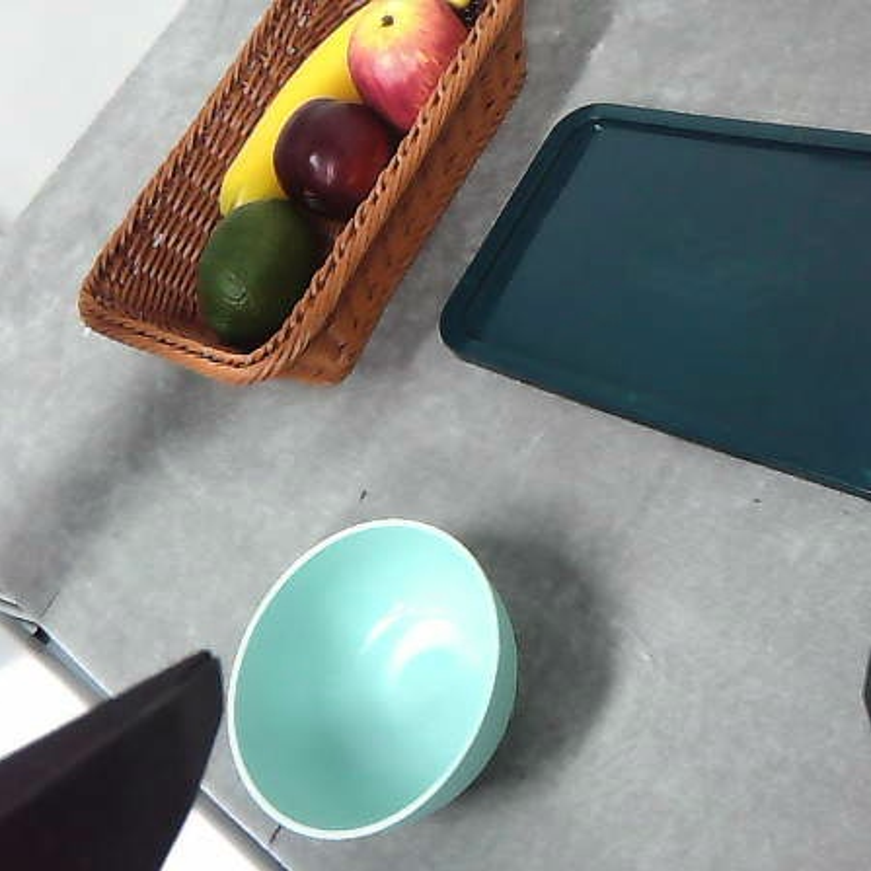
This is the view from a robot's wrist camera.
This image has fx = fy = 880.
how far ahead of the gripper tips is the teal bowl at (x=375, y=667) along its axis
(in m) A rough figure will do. 0.22 m.
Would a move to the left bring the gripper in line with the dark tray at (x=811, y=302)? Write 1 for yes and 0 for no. 0
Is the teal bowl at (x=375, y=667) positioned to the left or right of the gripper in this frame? Left.
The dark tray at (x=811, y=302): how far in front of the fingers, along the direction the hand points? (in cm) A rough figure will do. 27 cm.
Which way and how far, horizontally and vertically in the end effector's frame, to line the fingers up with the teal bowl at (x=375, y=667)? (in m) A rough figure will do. Left: 0.07 m; down: 0.15 m.
